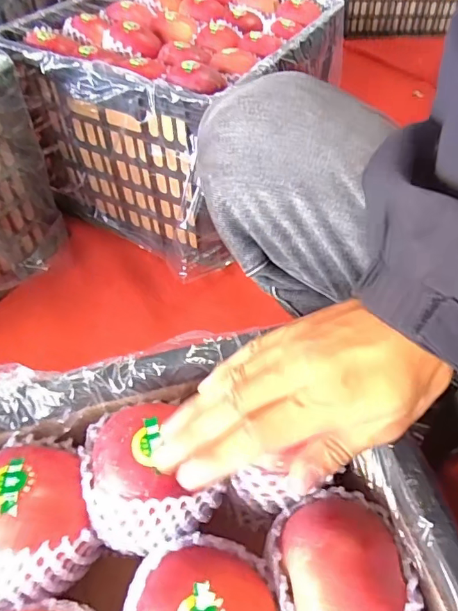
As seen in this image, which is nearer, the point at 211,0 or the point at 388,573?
the point at 388,573

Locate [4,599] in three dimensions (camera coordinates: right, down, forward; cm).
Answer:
(-11.5, 15.2, 27.9)

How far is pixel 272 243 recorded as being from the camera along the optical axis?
325 mm

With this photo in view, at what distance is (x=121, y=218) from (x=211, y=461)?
65.8 centimetres

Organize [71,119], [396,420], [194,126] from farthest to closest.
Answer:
[71,119] → [194,126] → [396,420]

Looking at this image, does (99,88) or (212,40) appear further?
(212,40)

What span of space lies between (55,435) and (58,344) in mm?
428

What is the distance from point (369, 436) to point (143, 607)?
5.61 inches

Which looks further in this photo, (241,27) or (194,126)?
(241,27)

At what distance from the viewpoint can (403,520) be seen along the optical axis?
0.926 feet

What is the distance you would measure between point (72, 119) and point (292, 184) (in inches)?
20.77

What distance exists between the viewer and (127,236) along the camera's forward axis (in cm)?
83.4

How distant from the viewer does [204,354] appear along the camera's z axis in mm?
336

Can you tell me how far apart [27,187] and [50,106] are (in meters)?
0.122

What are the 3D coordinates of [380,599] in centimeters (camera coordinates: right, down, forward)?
(7.8, 14.9, 25.0)

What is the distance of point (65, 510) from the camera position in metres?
0.292

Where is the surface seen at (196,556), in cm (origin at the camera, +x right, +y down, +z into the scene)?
(-1.6, 13.4, 27.5)

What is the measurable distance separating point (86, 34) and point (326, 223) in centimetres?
63.6

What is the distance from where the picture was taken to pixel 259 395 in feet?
0.822

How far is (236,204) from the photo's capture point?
316mm

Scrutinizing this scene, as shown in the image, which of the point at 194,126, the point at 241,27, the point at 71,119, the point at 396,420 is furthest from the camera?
the point at 241,27

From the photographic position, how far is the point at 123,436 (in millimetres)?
296

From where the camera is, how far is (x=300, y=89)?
0.291 m
